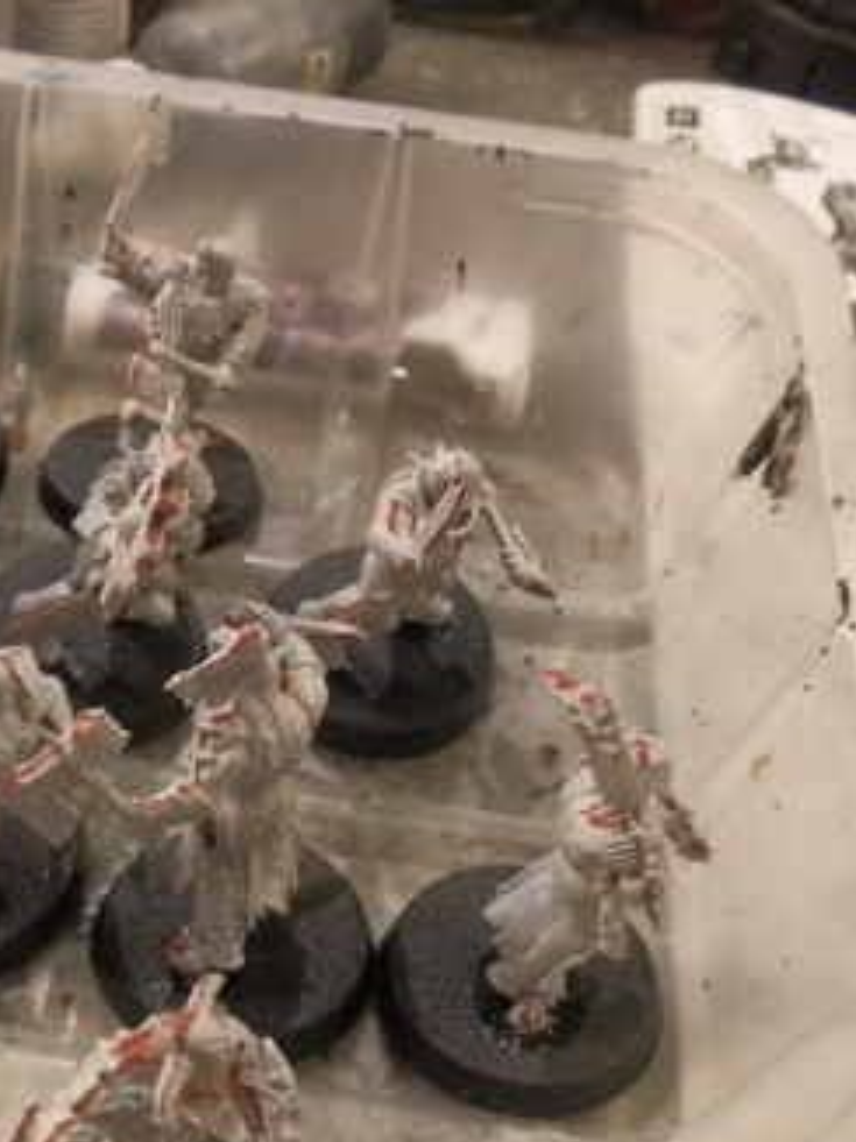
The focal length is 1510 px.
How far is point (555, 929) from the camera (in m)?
0.13
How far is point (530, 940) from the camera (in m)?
0.13
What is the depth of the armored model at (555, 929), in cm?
15.0
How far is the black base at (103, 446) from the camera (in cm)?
21.5
